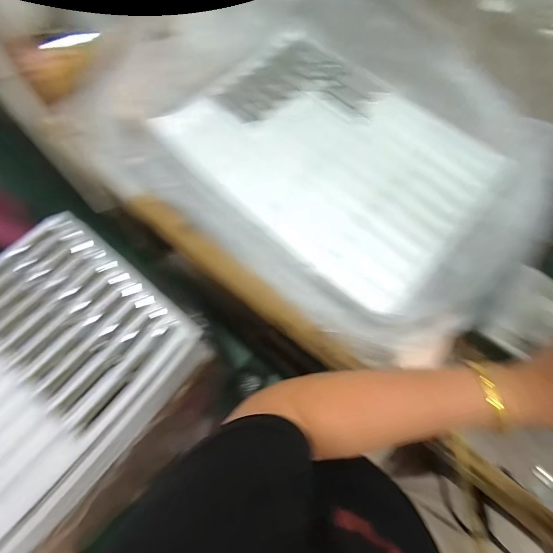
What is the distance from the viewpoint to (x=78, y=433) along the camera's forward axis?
1.395 feet

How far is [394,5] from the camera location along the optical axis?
0.50m

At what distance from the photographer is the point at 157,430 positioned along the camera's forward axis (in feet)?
1.96

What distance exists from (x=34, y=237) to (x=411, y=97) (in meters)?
0.65

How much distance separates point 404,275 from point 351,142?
0.21 m

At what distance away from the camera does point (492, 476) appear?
1.171 ft

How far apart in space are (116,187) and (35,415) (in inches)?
13.31

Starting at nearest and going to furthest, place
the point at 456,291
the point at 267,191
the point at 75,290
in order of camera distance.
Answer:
the point at 456,291, the point at 267,191, the point at 75,290

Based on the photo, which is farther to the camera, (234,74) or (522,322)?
(234,74)

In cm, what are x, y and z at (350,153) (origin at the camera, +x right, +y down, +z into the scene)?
(10.5, -17.6, 46.2)

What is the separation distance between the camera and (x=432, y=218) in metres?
0.43

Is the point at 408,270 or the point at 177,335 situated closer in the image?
the point at 408,270

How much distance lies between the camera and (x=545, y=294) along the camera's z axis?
41.3cm

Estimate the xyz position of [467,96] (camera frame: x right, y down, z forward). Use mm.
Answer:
(284, -267, 480)

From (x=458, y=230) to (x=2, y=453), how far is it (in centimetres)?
65.7

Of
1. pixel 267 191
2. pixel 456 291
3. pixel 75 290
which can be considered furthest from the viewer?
pixel 75 290

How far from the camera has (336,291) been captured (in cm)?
40.8

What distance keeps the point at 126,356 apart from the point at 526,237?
55.6cm

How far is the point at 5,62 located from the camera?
478 mm

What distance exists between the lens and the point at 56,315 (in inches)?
18.93

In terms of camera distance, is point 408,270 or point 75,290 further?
point 75,290

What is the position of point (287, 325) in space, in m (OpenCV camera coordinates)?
(0.016, 0.068, 0.449)

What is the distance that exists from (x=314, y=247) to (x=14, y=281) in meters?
0.46
